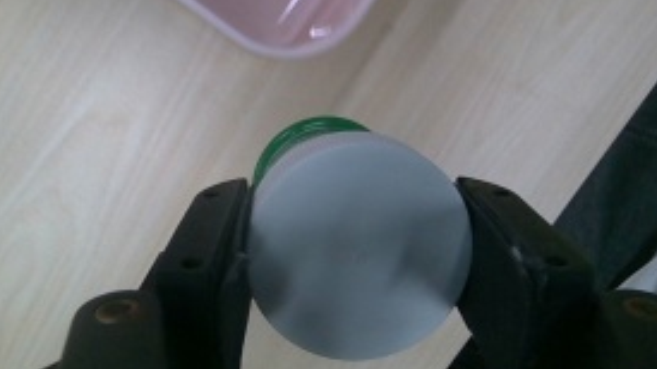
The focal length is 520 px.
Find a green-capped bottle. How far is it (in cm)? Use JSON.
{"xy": [358, 259], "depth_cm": 9.2}
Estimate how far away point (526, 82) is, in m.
0.295
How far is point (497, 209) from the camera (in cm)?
9.0
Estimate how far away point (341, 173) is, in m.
0.090
